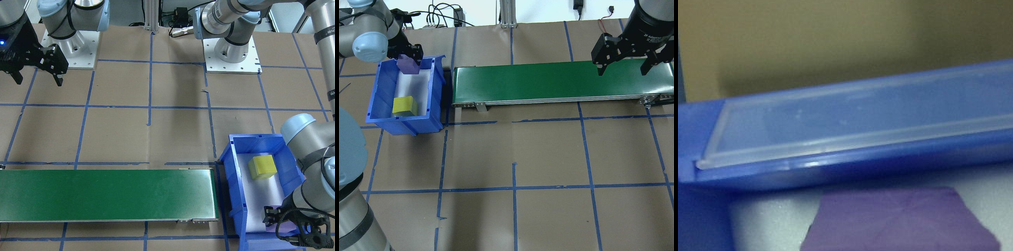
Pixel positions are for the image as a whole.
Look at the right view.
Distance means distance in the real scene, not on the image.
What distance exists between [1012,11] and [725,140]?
165 millimetres

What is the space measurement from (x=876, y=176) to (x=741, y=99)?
2.91 inches

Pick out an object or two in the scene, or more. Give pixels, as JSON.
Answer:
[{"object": "purple block", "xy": [900, 240]}]

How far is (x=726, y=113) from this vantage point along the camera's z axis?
0.16m

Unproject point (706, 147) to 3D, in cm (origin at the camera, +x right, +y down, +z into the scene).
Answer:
(-5.7, 0.9, 15.1)

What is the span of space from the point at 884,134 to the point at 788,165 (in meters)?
0.04

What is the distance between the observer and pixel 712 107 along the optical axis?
0.546ft

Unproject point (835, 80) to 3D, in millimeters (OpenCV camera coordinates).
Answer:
(-6, -26, 207)

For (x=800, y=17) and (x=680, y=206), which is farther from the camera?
(x=800, y=17)

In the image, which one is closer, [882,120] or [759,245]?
[882,120]

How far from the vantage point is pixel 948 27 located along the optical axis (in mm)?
197

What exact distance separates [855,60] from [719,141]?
9.0 cm

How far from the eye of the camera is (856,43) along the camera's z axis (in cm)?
20.4

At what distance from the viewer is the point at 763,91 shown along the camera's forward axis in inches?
8.37

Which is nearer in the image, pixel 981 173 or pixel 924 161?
pixel 924 161

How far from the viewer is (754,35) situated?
20.9cm

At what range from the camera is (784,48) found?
8.20 inches

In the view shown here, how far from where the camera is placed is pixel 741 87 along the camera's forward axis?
214 millimetres
